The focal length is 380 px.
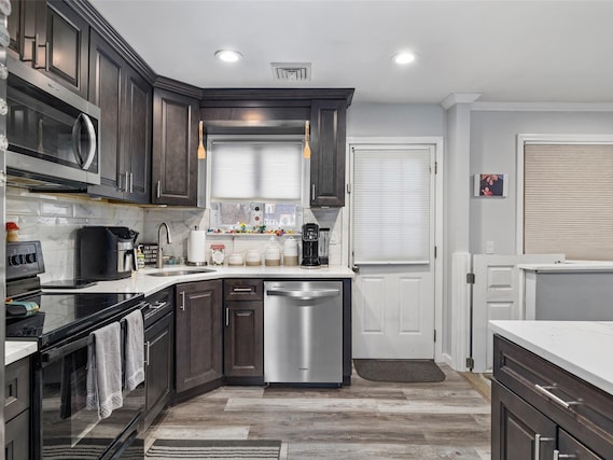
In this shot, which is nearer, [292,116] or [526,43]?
[526,43]

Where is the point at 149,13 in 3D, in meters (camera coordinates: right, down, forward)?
(-0.87, -1.19, 2.09)

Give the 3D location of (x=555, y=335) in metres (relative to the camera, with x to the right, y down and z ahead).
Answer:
(0.83, 0.35, 1.29)

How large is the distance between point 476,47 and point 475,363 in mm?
2607

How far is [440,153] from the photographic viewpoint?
3.69 meters

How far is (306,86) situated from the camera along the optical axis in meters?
3.19

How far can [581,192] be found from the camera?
3642mm

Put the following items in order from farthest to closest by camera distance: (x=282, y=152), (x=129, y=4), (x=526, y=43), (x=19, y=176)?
(x=282, y=152) → (x=526, y=43) → (x=129, y=4) → (x=19, y=176)

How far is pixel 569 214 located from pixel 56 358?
13.5 ft

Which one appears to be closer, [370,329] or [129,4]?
[129,4]

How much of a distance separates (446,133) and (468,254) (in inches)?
46.7

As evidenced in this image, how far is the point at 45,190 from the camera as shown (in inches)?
82.2

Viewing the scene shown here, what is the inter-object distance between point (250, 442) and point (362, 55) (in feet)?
8.48

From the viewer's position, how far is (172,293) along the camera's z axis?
2.61 m

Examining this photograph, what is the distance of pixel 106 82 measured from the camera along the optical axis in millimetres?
2283

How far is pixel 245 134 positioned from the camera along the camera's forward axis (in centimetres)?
356

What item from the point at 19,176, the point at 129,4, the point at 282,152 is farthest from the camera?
the point at 282,152

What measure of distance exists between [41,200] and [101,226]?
444 millimetres

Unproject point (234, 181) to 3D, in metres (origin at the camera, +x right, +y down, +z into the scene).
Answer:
(-0.69, -0.46, 3.62)

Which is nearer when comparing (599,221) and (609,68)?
(609,68)

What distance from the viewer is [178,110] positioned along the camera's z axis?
123 inches

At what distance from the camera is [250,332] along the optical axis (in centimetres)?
299

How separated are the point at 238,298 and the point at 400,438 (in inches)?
58.3
